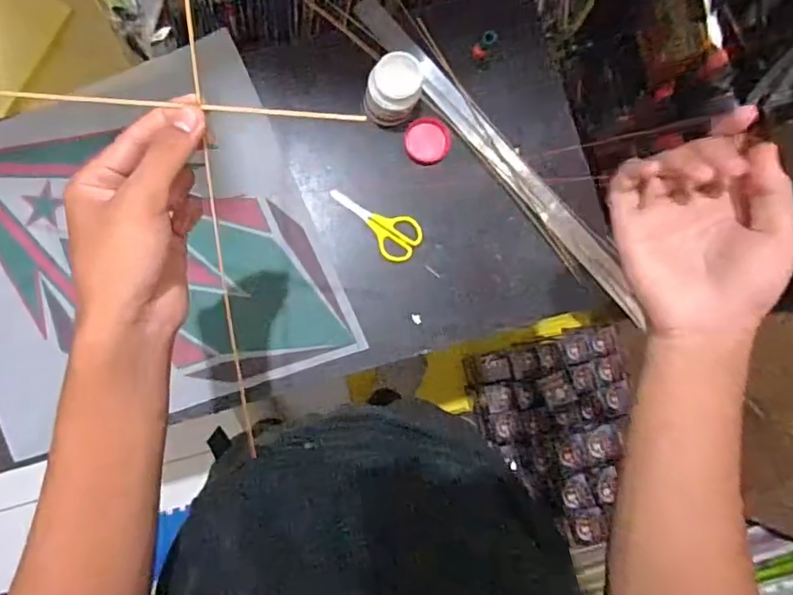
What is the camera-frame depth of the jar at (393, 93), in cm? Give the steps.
Edges: (393, 51), (393, 127)
Physical size across the line of sight ≈ 8.5 cm
Size in pixels = 127 - 51 = 76 px
Focal length ≈ 570 px
Depth = focal length · physical size / size in pixels = 570 · 8.5 / 76 = 63.8 cm
